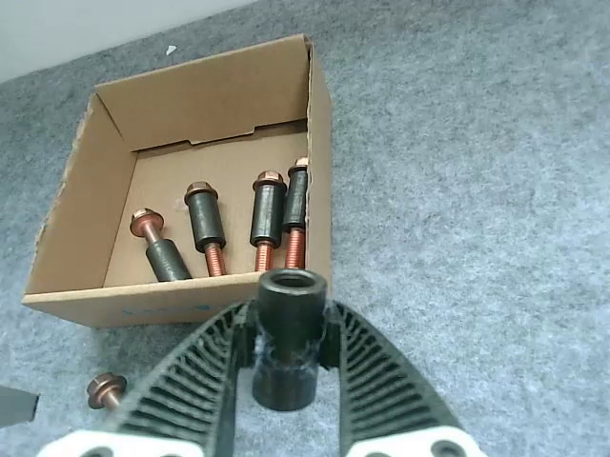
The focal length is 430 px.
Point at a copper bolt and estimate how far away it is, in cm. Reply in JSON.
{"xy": [107, 387], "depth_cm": 23.0}
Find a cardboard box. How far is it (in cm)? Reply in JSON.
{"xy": [219, 119], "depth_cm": 29.1}
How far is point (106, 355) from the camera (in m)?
0.252
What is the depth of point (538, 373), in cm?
18.5
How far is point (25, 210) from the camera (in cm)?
33.5
